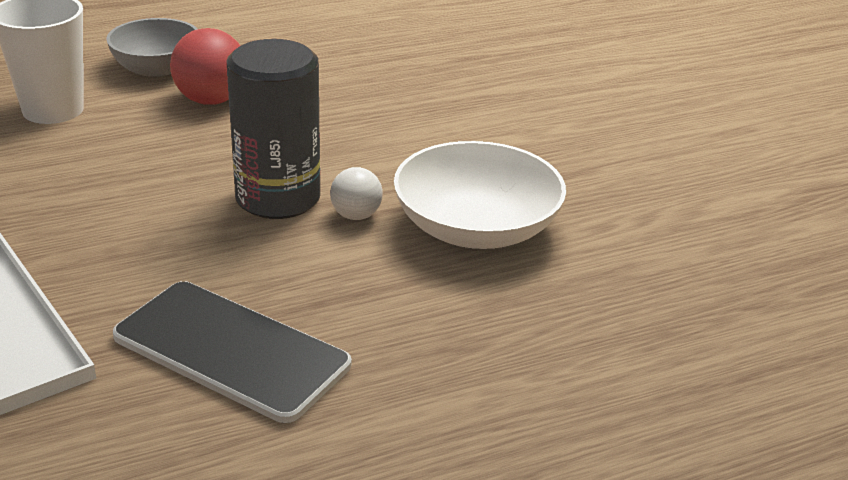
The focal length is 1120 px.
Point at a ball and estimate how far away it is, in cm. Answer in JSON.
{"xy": [356, 193], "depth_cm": 82.8}
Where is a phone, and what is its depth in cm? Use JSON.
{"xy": [234, 350], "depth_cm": 70.9}
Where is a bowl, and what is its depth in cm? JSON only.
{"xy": [147, 42], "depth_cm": 107.4}
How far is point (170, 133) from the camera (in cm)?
95.4
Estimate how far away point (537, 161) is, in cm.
87.0
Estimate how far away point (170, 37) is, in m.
1.076
